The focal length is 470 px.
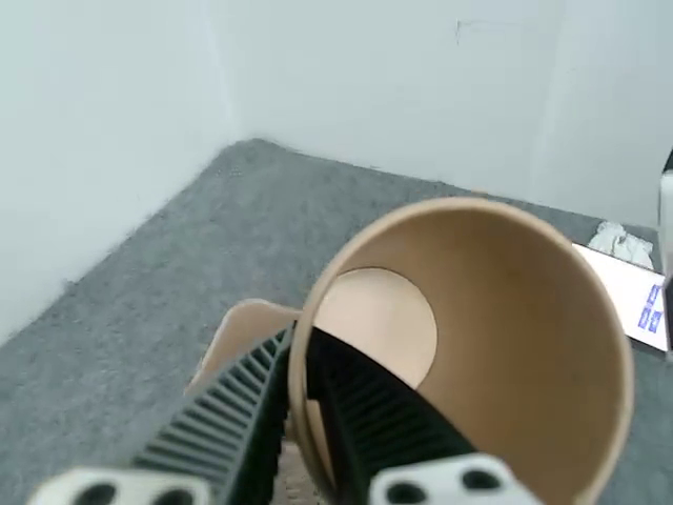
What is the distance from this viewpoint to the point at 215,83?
69.3 centimetres

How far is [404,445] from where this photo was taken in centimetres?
8.5

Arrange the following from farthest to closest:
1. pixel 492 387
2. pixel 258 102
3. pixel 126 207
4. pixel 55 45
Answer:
pixel 258 102, pixel 126 207, pixel 55 45, pixel 492 387

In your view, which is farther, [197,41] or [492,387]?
[197,41]

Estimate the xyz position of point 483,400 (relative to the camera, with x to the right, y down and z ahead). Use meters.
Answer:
(0.050, 0.050, 0.159)

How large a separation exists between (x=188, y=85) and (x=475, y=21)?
1.232 ft

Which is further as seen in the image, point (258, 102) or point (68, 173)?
point (258, 102)

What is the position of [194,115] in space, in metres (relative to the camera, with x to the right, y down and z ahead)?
(-0.196, -0.188, 0.672)

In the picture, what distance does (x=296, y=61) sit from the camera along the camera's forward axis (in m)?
0.637

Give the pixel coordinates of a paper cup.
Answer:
(526, 317)

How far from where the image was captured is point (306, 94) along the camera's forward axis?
667mm

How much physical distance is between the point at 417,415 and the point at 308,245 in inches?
17.64

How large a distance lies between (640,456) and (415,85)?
17.88 inches

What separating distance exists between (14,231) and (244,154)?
291 mm

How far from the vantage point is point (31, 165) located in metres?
0.497

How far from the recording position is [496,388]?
0.157m

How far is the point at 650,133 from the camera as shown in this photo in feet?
1.735

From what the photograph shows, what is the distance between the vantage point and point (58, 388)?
444 mm
